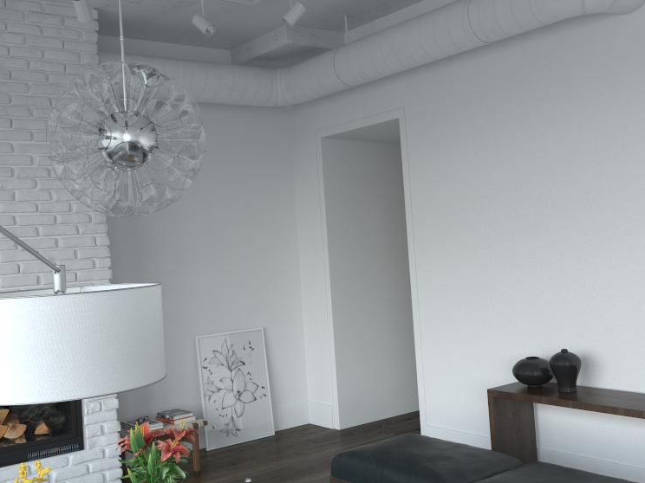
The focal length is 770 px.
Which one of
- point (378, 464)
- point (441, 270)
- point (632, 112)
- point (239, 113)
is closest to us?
point (378, 464)

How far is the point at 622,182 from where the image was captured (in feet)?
14.2

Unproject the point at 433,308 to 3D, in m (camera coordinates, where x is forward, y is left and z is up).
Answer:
(5.51, -0.79, -0.48)

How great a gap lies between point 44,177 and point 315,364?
289 cm

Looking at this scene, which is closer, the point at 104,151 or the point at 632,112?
the point at 104,151

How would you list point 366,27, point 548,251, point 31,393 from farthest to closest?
point 366,27
point 548,251
point 31,393

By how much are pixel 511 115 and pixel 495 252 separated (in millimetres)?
886

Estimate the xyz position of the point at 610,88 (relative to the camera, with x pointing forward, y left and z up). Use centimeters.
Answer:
(436, -162, 86)

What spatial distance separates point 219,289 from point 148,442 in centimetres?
355

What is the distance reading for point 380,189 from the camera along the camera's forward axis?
683cm

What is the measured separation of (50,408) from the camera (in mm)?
4779

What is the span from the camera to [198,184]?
616cm

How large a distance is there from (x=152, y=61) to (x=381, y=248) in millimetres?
2596

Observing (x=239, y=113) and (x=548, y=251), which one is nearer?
(x=548, y=251)

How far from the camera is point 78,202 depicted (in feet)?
16.2

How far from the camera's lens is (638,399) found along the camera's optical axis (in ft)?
13.5

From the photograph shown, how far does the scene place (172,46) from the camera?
6064mm

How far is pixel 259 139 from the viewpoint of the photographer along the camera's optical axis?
6.54m

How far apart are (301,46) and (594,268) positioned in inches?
110

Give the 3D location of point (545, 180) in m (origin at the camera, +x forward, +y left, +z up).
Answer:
(4.72, -1.36, 0.37)

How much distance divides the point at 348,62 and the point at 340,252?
173cm

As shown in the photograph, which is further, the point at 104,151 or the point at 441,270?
the point at 441,270

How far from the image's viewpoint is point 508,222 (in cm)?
496
